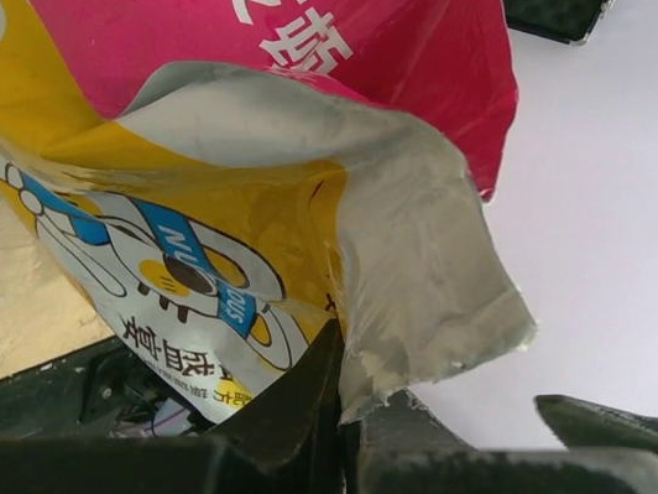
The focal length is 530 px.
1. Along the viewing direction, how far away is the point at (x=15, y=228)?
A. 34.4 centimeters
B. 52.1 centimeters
A.
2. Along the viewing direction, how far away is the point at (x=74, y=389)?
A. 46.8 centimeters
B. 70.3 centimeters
A.
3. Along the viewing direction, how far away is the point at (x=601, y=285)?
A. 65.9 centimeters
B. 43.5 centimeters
A.
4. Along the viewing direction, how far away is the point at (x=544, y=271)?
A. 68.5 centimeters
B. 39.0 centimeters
A.
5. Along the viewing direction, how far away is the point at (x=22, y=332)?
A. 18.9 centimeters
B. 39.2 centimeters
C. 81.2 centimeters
B.
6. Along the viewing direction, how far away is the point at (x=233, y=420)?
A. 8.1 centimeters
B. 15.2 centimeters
A.
